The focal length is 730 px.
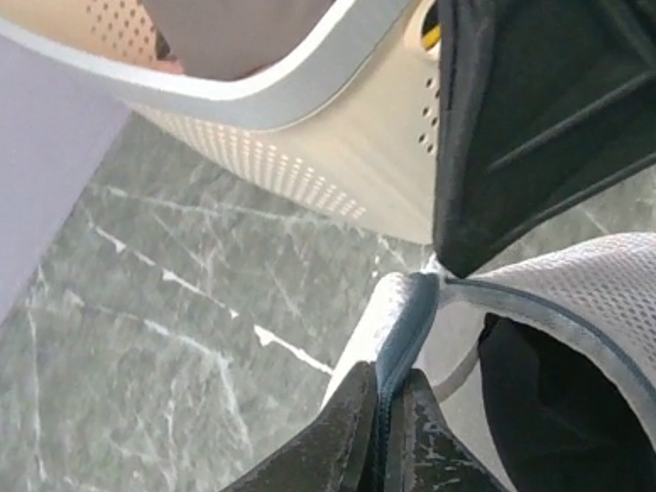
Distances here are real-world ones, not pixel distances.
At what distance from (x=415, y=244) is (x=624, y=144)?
292 mm

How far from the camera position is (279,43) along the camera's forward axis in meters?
0.452

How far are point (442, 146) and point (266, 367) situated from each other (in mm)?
330

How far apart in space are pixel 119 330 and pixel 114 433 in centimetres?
8.4

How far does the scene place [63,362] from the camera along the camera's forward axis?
2.046 feet

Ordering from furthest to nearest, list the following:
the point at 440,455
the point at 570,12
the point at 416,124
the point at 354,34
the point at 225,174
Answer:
the point at 225,174 > the point at 416,124 > the point at 354,34 > the point at 570,12 > the point at 440,455

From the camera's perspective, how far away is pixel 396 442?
0.101 metres

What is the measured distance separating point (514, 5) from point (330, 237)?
0.361 m

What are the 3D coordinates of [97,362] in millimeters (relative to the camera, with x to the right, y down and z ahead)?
(-180, 93, 601)

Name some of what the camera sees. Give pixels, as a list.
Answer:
- bra (563,426)

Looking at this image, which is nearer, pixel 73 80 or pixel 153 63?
pixel 153 63

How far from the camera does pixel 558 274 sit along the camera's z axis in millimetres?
195

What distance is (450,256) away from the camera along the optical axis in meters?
0.205

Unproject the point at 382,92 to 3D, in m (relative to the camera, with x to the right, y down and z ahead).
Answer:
(0.026, -0.070, 0.337)

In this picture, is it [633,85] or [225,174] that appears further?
[225,174]

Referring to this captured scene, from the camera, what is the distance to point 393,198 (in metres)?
0.398

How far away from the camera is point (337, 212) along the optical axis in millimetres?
471

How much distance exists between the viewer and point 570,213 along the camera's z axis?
0.419m
